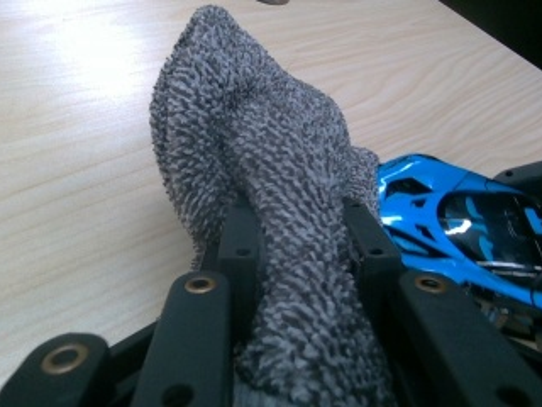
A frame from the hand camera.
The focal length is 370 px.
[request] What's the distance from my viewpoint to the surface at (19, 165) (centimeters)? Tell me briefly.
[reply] Looking through the camera, the surface at (19, 165) is about 16.6 cm away.
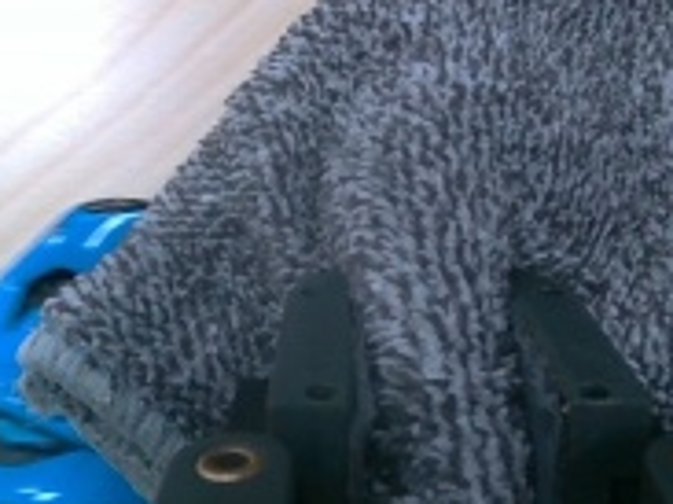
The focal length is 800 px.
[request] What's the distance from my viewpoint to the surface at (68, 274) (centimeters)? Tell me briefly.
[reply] Looking through the camera, the surface at (68, 274) is about 15.3 cm away.
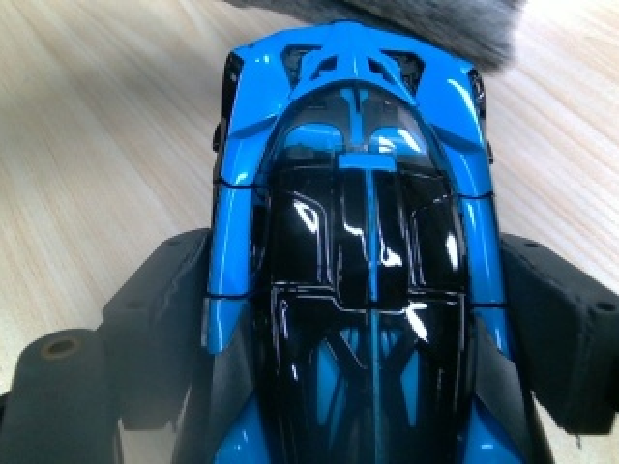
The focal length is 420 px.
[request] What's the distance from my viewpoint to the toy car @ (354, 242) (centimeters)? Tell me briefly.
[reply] Looking through the camera, the toy car @ (354, 242) is about 7.6 cm away.
